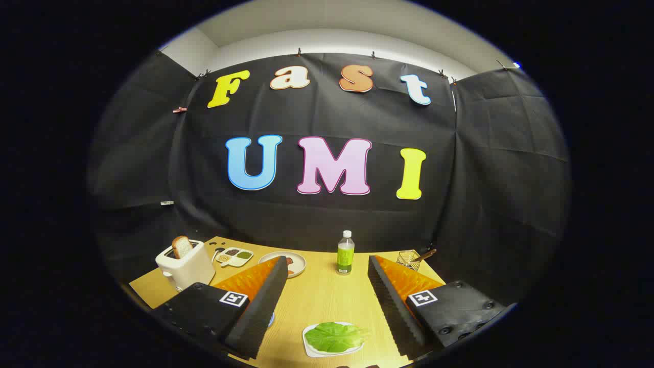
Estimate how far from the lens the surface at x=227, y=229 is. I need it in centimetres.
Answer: 85.1 cm
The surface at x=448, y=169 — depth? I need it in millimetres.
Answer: 773 mm
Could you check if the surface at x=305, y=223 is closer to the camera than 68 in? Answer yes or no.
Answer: yes
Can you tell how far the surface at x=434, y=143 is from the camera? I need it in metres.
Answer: 0.759 m
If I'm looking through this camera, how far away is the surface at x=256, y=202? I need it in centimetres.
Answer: 82.2 cm
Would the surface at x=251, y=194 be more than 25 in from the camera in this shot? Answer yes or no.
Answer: yes
